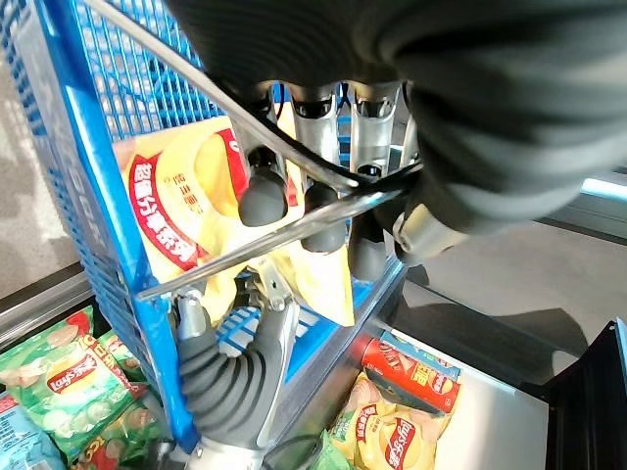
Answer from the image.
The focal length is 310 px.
<question>Does the spot at x=456, y=449 lie farther from the camera than the spot at x=32, y=70? Answer yes or no.</question>
<answer>Yes.</answer>
<question>How far away does the spot at x=50, y=245 sit from the point where this was shot? Roughly is fine.</question>
<answer>About 545 mm.</answer>
<question>How far is the spot at x=38, y=258 from where the picture was taken? Roughly is fine.</question>
<answer>About 532 mm.</answer>
<question>Which sits further from the lens, the spot at x=118, y=266 or the spot at x=450, y=205?</question>
<answer>The spot at x=118, y=266.</answer>
<question>What distance is the spot at x=228, y=76 from the camera at? Roughly is fine.</question>
<answer>About 85 mm.</answer>
<question>How far do you reckon the spot at x=50, y=245 is from the spot at x=228, y=76? Roughly is fine.</question>
<answer>About 647 mm.</answer>
<question>What is the true 3D distance from the spot at x=32, y=70 to the spot at x=450, y=205? Roughly is fine.</question>
<answer>About 222 mm.</answer>
